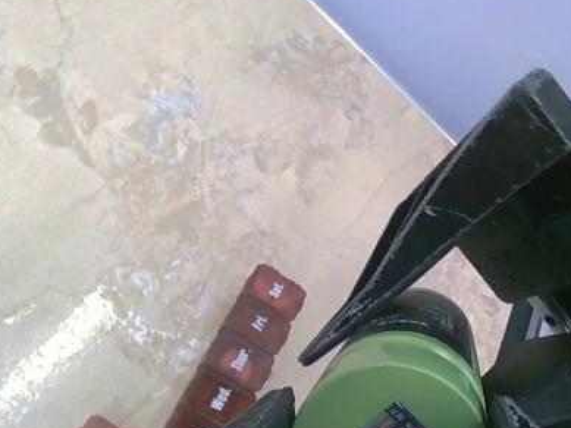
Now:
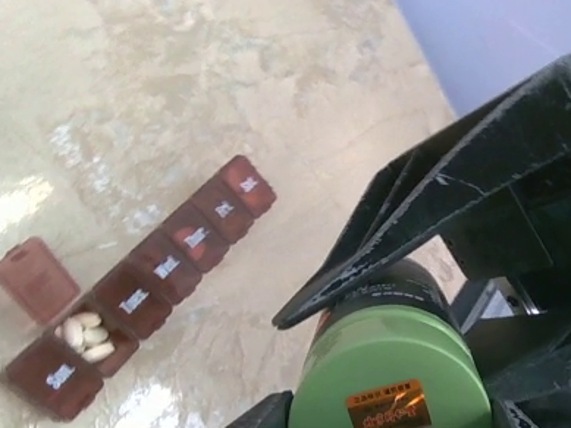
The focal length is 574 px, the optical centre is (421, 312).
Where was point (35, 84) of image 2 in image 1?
[60, 262]
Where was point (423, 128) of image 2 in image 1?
[429, 170]
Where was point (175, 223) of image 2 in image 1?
[218, 351]
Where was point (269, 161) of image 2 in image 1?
[290, 258]
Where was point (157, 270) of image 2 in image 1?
[213, 404]
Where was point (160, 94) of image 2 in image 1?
[173, 229]
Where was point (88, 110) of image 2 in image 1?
[112, 269]
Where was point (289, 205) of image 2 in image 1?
[320, 295]
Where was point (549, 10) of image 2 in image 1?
[522, 18]
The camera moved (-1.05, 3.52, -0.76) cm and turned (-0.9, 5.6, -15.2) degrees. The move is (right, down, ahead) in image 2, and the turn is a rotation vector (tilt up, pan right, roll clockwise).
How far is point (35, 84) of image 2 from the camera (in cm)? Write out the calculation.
Same point in image 1: (60, 262)
Lens distortion: too large to triangulate
Depth by eye ≈ 31.7 cm
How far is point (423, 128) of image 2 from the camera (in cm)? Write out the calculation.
Same point in image 1: (429, 170)
Lens distortion: small
Without the rotation = (429, 170) rotated by (0.9, -5.6, 15.2) degrees = (412, 160)
Shift in y = 160 - 128 = 32 px
Pixels from centre = 160 - 312 = -152 px
Depth = (focal length * move down - pixels from centre * move ahead) / shift = (574 * 3.52 - (-152) * (-0.76)) / 32 = (2020.48 - 115.52) / 32 = 1904.96 / 32 = 59.5 cm
